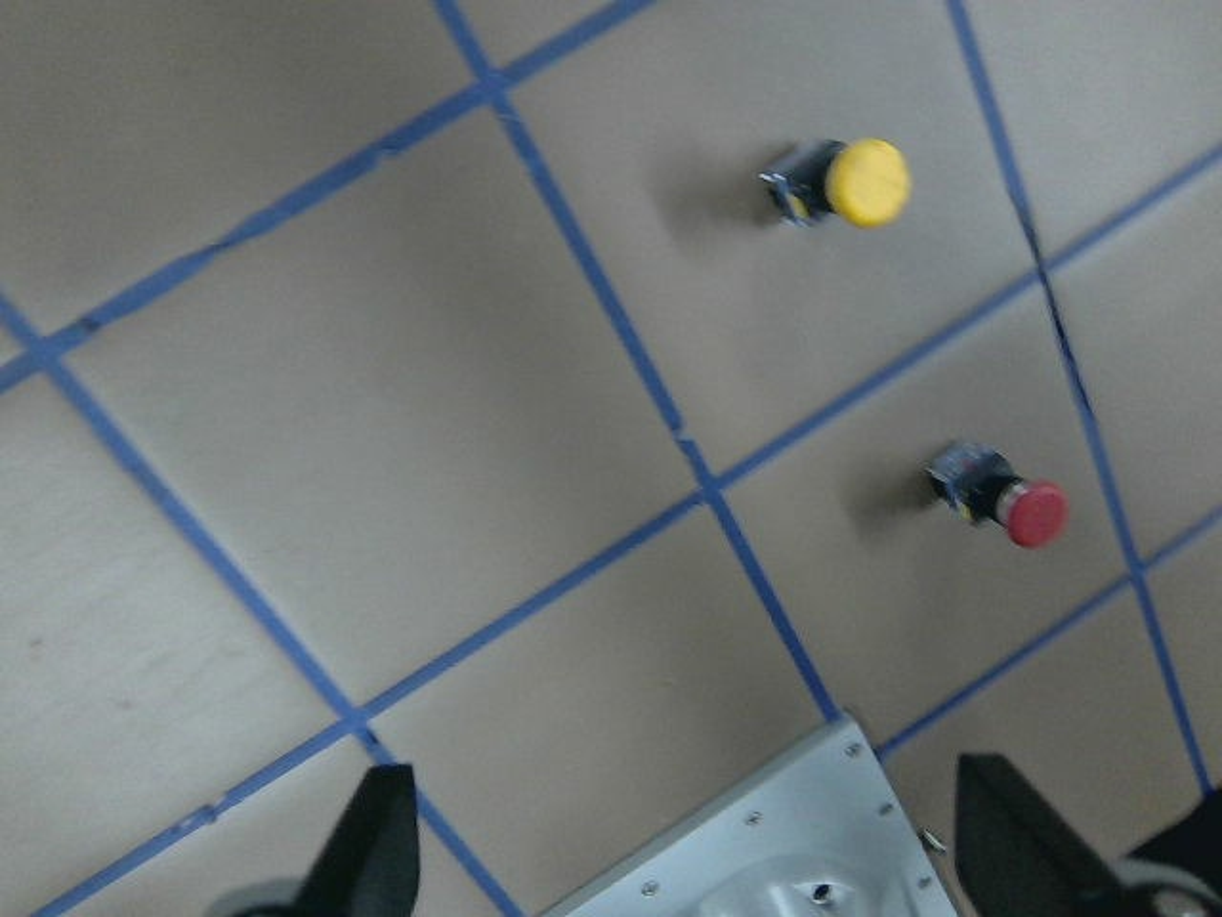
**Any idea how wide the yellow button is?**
0.038 m

